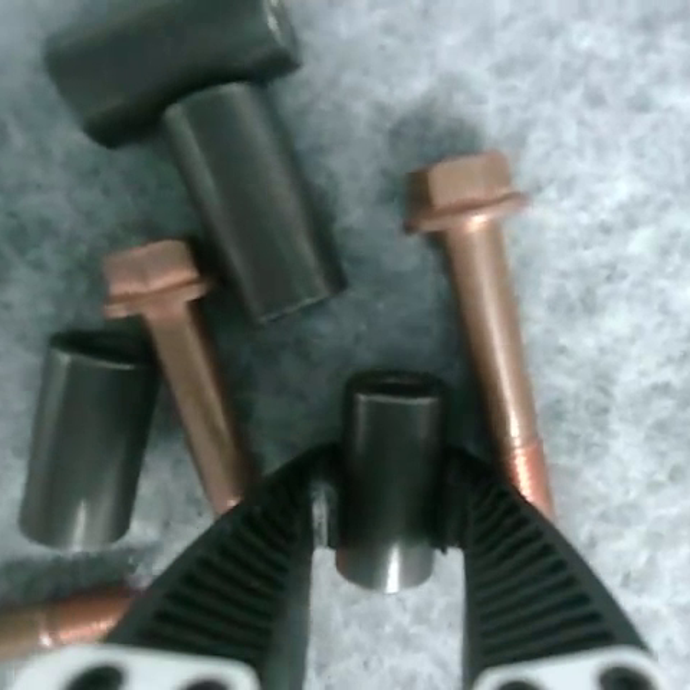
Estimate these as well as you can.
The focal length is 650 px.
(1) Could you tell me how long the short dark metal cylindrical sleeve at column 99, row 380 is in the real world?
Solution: 3.7 centimetres
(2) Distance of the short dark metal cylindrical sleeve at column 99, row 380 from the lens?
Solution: 10.3 centimetres
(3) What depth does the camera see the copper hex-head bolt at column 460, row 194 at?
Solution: 9.5 centimetres
